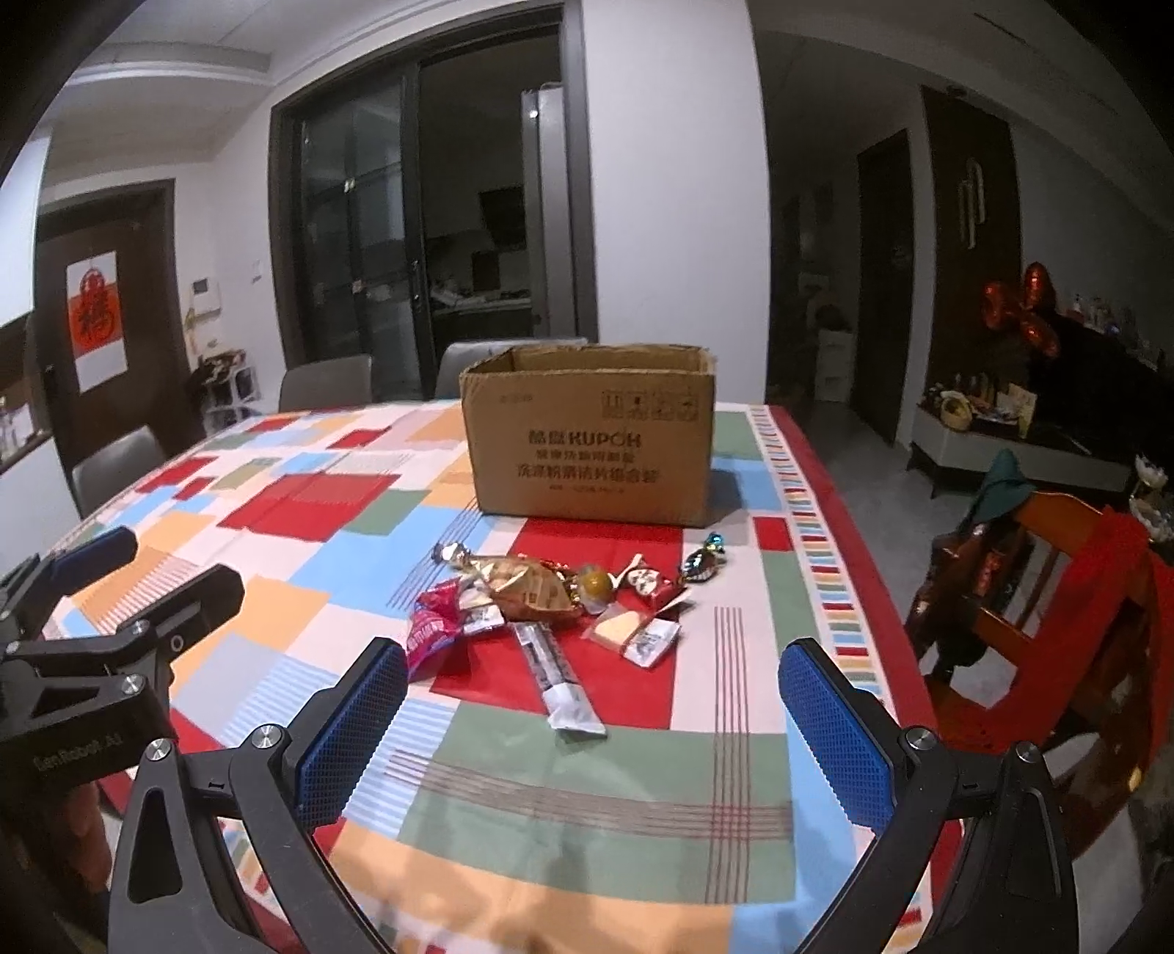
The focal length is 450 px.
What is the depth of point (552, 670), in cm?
26.7
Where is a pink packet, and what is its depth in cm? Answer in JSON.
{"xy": [434, 635], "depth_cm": 27.9}
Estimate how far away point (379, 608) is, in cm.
34.4
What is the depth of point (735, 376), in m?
1.499
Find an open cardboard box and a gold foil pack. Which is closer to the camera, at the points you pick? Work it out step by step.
Open cardboard box: at (591, 437), depth ~ 40.3 cm
Gold foil pack: at (529, 584), depth ~ 31.4 cm
Compare the depths: 31.4 < 40.3
Closer to the camera: gold foil pack
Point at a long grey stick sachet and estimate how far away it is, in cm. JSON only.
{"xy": [562, 687], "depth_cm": 25.4}
